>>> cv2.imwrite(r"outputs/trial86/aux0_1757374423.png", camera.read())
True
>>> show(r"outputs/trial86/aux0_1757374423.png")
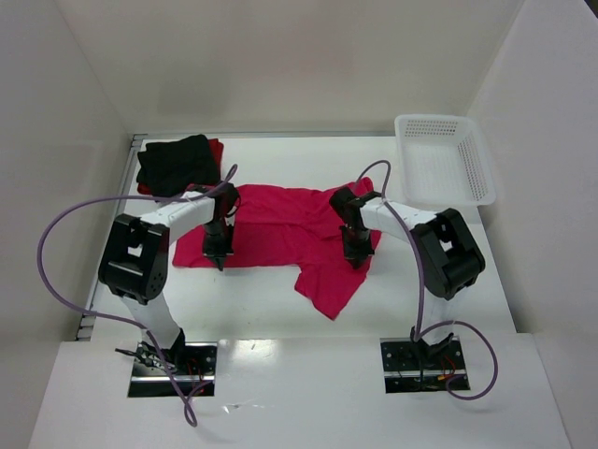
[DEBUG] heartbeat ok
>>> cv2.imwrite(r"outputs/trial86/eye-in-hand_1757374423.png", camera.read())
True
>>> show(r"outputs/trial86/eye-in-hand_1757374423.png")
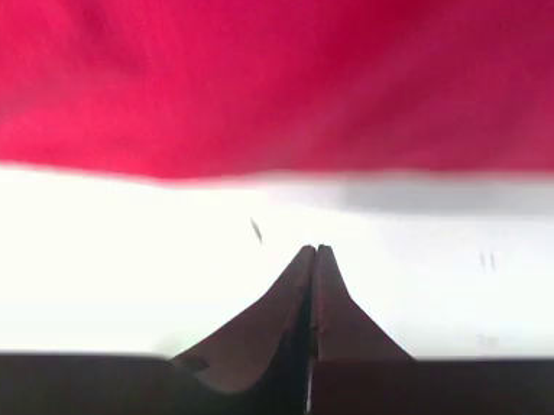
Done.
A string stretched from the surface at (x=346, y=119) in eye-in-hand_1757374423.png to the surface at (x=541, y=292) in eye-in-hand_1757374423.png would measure 12 cm.
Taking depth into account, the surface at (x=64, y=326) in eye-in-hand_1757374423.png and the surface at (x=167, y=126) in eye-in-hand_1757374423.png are 16 cm apart.
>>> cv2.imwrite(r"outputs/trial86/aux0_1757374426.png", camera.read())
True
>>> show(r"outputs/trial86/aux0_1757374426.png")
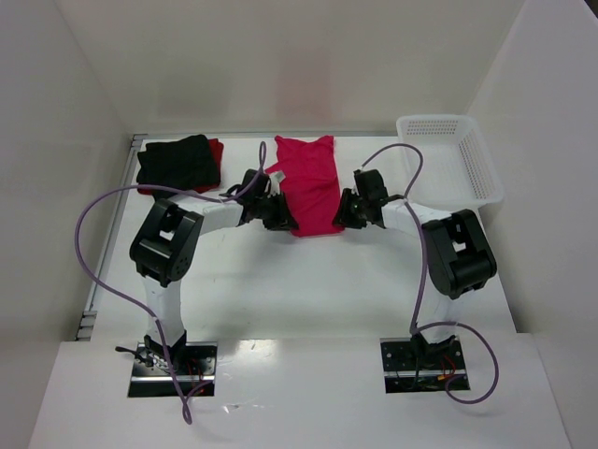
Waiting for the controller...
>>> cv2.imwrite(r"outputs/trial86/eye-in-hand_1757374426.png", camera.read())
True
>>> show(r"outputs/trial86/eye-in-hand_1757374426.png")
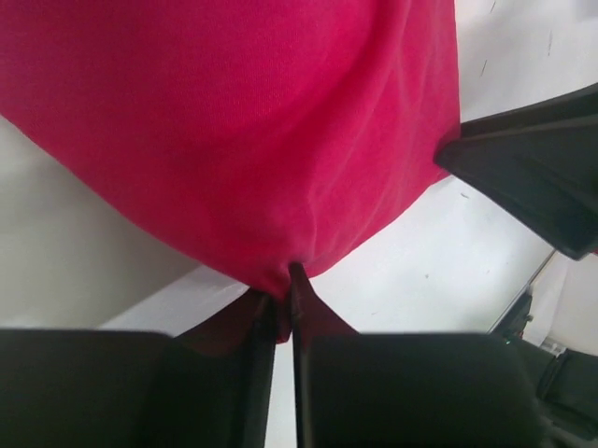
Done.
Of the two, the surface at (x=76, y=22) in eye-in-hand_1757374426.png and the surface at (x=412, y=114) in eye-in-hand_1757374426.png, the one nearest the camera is the surface at (x=76, y=22) in eye-in-hand_1757374426.png.
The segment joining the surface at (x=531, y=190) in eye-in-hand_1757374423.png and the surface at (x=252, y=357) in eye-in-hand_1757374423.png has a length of 11 cm.
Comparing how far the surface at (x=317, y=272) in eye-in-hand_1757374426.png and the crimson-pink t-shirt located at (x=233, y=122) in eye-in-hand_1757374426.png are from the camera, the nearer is the crimson-pink t-shirt located at (x=233, y=122) in eye-in-hand_1757374426.png.
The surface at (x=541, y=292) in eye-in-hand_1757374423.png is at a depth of 20 cm.
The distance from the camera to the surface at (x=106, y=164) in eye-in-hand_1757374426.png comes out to 11 cm.
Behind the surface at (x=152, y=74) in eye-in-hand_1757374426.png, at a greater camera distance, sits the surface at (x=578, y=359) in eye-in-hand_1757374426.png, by 33 cm.
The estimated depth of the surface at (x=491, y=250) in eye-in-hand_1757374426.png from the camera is 38 cm.
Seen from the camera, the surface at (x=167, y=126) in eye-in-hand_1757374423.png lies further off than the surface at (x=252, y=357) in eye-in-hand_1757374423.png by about 7 cm.
